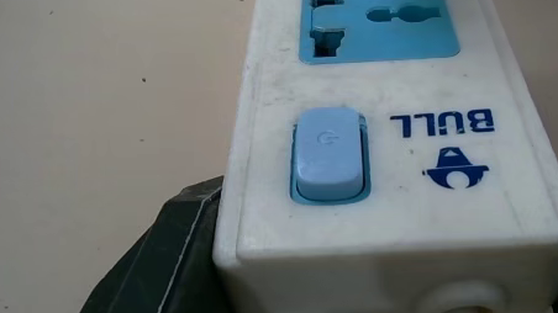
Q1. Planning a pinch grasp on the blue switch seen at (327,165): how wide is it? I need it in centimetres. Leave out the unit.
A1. 1.0

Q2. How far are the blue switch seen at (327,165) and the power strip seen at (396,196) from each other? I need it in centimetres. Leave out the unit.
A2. 1.1

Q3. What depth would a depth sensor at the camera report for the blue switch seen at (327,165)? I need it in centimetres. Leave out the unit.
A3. 7.3

